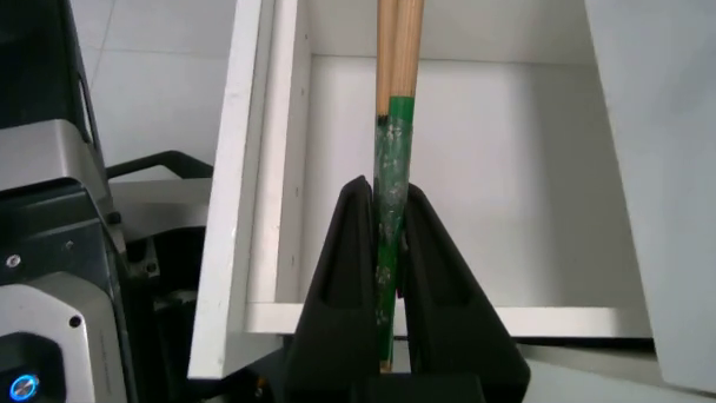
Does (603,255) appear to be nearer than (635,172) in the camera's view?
No

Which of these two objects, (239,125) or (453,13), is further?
(453,13)

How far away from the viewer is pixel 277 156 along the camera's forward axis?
0.872ft

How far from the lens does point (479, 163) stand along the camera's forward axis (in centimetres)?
41.8

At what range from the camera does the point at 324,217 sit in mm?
400

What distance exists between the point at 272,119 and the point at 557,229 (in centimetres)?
31.0

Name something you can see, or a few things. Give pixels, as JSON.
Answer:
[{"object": "chopsticks", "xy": [398, 37]}]

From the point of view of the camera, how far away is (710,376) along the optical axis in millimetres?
167

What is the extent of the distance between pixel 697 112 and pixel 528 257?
0.768 ft

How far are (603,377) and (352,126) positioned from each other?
1.046 feet

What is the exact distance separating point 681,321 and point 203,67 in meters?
0.96

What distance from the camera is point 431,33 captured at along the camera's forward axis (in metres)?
0.41

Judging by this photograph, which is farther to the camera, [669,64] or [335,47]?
[335,47]

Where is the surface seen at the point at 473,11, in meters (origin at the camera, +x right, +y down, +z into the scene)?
(0.117, -0.193, 0.383)

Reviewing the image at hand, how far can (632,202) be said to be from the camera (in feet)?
0.70

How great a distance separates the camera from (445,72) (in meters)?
0.45

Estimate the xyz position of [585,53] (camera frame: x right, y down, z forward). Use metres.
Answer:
(0.260, -0.169, 0.432)

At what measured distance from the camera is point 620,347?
24.8 centimetres
